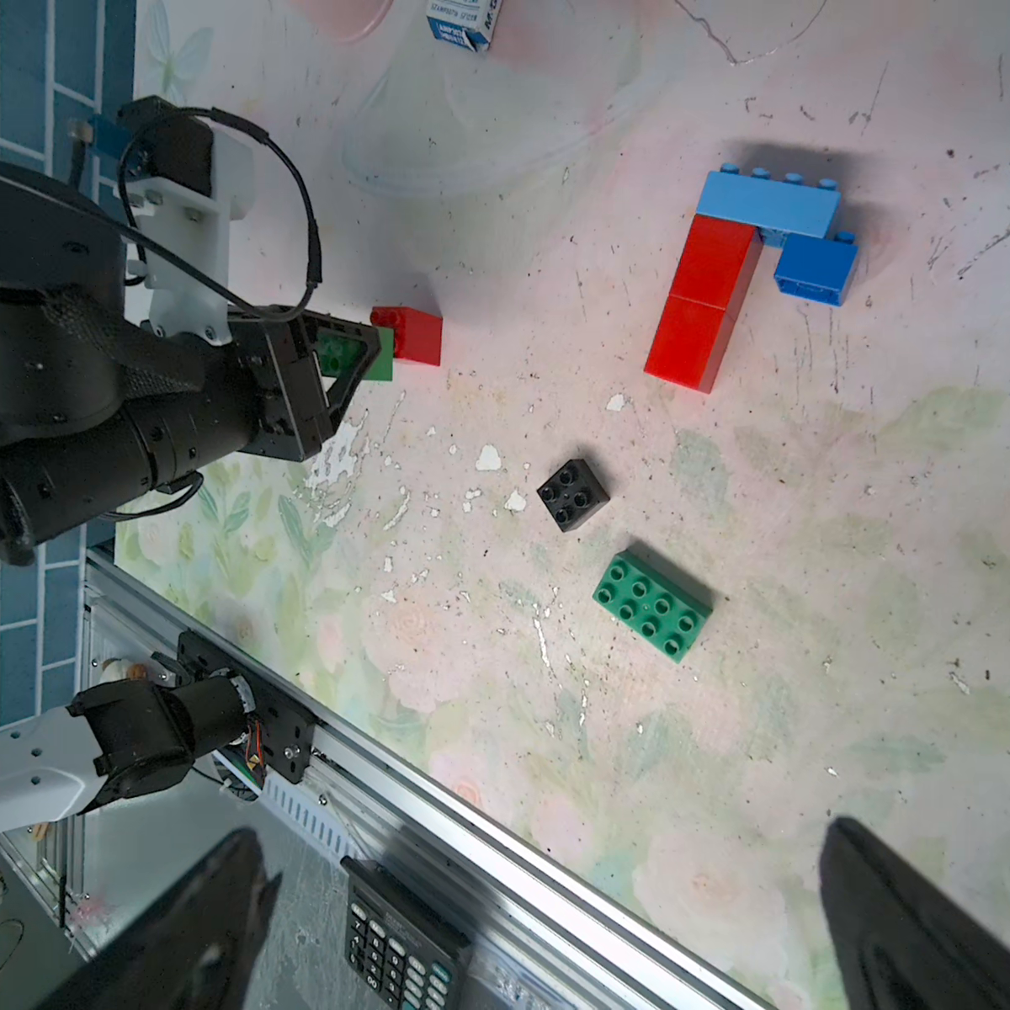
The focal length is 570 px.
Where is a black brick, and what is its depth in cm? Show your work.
Position in the image: (572, 494)
Edges: (549, 513), (596, 474)
Span in the image = sqrt((596 - 549)^2 + (513 - 474)^2) = 61 px
Real span ≈ 3.7 cm
Distance = focal length * real span / span in the image = 570 * 3.7 / 61 = 34.6 cm
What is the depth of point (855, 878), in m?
0.084
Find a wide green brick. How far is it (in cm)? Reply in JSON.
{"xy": [652, 604], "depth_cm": 33.6}
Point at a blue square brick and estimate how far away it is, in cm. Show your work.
Position in the image: (815, 269)
Edges: (780, 257), (849, 275)
Span in the image = sqrt((849 - 780)^2 + (275 - 257)^2) = 71 px
Real span ≈ 3.2 cm
Distance = focal length * real span / span in the image = 570 * 3.2 / 71 = 25.7 cm
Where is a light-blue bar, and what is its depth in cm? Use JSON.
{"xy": [768, 205], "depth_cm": 27.7}
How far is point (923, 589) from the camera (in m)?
0.289
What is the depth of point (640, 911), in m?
0.384
